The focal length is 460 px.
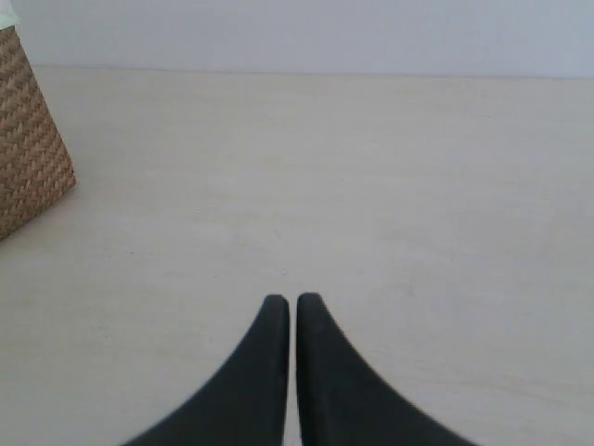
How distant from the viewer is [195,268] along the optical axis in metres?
0.372

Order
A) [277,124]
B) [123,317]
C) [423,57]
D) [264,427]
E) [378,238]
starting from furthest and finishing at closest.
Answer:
[423,57] → [277,124] → [378,238] → [123,317] → [264,427]

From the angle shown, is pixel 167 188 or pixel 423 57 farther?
pixel 423 57

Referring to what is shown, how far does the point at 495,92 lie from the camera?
587 mm

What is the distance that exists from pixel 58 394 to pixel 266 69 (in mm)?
519

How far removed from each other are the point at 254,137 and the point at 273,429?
485 mm

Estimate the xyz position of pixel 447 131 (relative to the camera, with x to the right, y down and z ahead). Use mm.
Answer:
(172, -82, 519)

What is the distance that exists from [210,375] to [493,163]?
1.111 ft

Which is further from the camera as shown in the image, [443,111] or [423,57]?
[423,57]

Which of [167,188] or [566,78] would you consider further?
[566,78]

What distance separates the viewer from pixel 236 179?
0.467 meters

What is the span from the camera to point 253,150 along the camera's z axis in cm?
51.1

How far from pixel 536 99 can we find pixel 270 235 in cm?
39.0

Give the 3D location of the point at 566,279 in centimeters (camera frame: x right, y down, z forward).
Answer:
(20.0, 5.6, 34.1)

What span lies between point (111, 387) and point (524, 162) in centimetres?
41.7

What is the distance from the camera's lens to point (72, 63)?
2.480ft

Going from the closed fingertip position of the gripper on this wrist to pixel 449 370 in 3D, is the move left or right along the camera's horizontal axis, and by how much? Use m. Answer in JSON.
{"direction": "right", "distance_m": 0.097}

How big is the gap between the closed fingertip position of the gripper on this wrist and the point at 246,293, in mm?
234

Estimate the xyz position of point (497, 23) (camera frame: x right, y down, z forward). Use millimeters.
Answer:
(254, -225, 579)

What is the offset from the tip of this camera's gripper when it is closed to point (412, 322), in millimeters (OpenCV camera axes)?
(82, 51, 198)

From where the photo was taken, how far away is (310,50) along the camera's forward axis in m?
0.653

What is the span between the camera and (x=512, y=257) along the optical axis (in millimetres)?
361

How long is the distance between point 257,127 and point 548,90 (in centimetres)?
37.0

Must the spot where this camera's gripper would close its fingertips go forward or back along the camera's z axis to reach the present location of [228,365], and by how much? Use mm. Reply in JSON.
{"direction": "back", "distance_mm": 38}

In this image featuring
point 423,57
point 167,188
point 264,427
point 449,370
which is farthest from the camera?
point 423,57

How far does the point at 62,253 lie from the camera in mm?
396

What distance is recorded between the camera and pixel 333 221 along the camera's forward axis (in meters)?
0.407
